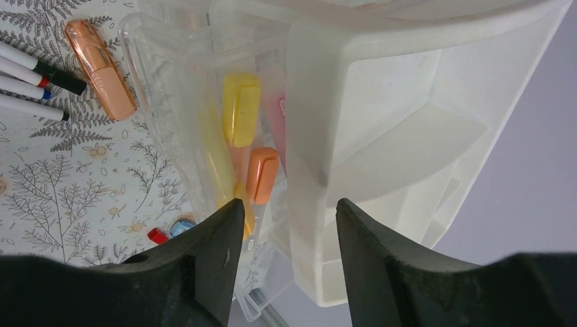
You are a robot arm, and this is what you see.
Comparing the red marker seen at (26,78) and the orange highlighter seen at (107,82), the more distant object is the orange highlighter.
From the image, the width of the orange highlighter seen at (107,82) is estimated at 2.3 centimetres.
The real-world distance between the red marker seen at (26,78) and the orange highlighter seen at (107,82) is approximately 5.2 centimetres.
